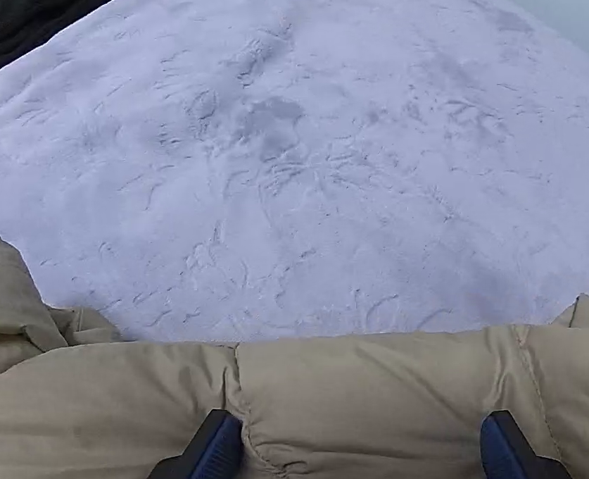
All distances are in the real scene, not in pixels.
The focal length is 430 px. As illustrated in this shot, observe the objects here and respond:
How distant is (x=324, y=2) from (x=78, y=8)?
0.278 meters

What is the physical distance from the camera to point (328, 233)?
0.792ft

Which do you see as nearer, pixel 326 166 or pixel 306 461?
pixel 306 461

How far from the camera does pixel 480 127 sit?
30.7 cm

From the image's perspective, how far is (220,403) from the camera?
13.1 cm

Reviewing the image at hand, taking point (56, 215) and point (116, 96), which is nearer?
point (56, 215)

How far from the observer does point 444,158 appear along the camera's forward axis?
28.2cm

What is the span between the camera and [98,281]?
22.3cm

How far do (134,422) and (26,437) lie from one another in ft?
0.117

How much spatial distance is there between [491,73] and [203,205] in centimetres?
28.3

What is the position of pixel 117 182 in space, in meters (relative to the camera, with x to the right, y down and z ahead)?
(-0.113, -0.039, 0.263)

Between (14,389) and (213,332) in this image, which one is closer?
(14,389)

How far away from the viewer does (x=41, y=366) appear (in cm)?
12.4

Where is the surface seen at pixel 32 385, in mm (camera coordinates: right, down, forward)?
(-86, 42, 116)

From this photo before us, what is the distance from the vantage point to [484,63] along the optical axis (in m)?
0.362

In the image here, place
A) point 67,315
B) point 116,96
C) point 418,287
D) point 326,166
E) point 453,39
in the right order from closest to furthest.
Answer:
point 67,315 < point 418,287 < point 326,166 < point 116,96 < point 453,39

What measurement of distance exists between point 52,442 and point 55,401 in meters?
0.014

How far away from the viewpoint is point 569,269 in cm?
24.0

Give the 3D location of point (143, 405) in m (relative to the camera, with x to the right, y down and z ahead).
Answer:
(-0.048, 0.049, 0.123)

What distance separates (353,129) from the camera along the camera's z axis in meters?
0.293

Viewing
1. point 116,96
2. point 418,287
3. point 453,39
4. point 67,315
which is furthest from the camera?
point 453,39

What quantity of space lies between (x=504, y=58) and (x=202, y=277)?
1.148 feet

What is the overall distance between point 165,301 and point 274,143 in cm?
12.6
